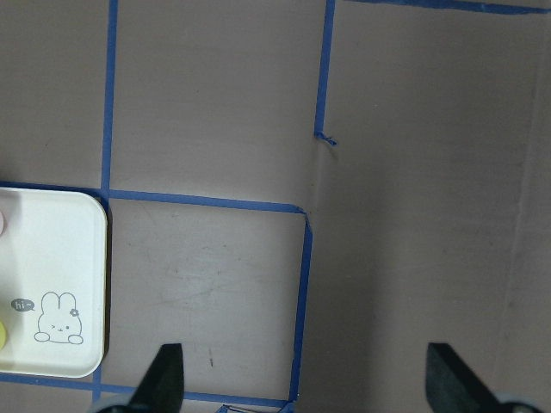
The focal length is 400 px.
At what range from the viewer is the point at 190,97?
0.45 meters

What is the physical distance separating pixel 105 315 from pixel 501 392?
19.17 inches

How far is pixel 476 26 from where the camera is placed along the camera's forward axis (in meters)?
0.44

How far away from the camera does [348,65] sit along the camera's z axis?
446mm

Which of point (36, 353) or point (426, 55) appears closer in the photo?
point (426, 55)

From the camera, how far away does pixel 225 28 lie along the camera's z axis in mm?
445

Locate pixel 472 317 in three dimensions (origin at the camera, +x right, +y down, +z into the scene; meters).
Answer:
(0.230, 0.129, 0.472)

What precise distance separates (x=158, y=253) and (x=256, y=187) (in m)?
0.14

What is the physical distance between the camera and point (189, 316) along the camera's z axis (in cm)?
47.9

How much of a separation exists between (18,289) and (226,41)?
0.38 m

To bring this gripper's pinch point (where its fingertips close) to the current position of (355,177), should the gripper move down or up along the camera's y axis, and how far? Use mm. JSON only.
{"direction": "up", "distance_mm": 93}

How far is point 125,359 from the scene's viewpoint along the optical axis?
485 mm

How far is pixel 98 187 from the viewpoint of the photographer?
465 mm

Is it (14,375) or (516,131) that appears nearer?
(516,131)

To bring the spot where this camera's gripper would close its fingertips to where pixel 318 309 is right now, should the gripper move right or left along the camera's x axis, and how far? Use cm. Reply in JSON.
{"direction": "right", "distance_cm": 3.7}

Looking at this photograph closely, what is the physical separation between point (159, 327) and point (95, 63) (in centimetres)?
31.6

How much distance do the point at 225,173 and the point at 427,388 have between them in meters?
0.35

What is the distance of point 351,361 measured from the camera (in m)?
0.48

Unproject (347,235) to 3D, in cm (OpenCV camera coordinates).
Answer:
(8.1, 3.2, 46.5)

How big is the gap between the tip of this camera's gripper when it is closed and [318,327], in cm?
33.0

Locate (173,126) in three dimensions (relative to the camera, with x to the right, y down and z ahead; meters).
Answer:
(-0.119, -0.093, 0.457)

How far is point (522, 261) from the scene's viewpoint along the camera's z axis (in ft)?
1.52

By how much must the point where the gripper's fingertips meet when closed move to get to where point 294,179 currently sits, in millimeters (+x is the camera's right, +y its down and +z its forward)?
(6, -91, 300)

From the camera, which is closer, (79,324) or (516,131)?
(516,131)

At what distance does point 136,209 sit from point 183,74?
0.17 meters
